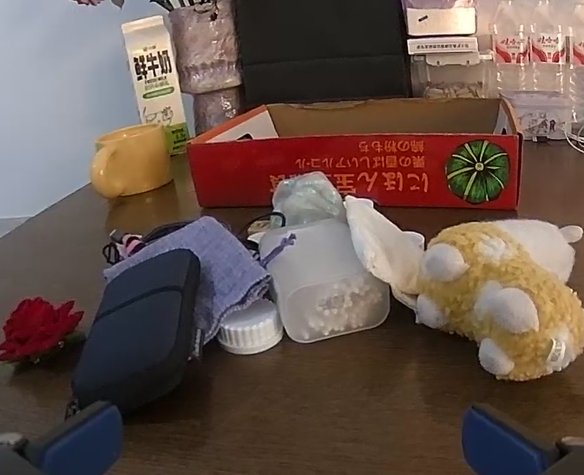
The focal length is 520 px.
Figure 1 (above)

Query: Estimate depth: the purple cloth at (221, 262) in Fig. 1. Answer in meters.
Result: ~0.352 m
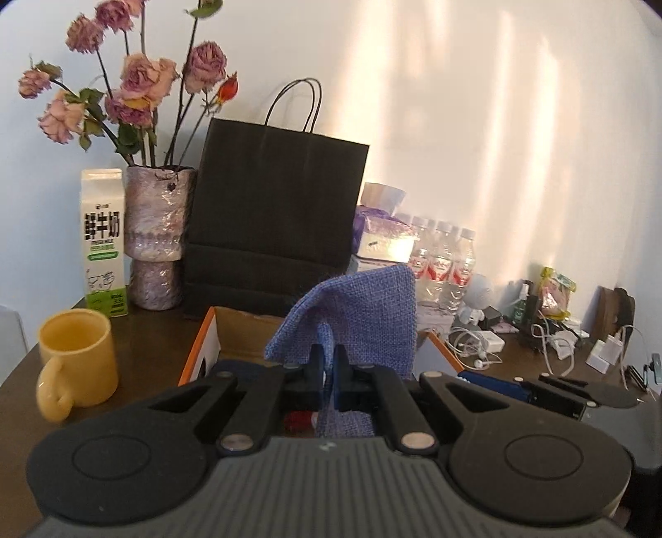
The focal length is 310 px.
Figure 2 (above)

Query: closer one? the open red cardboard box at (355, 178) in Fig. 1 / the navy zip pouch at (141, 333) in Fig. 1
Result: the navy zip pouch
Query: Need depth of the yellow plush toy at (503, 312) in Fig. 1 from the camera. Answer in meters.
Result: ~0.228 m
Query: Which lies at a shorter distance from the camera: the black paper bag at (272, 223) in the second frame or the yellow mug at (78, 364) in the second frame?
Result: the yellow mug
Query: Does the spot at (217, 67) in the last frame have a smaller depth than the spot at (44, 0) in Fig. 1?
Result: yes
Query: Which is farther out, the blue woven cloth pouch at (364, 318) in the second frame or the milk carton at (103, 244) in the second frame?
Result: the milk carton
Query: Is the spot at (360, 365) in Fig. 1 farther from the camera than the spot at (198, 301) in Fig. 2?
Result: no
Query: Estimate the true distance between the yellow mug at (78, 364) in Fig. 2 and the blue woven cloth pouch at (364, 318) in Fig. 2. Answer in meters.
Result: ~0.286 m
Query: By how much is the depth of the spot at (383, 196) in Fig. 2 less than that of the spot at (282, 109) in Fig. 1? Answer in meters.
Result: 0.218 m
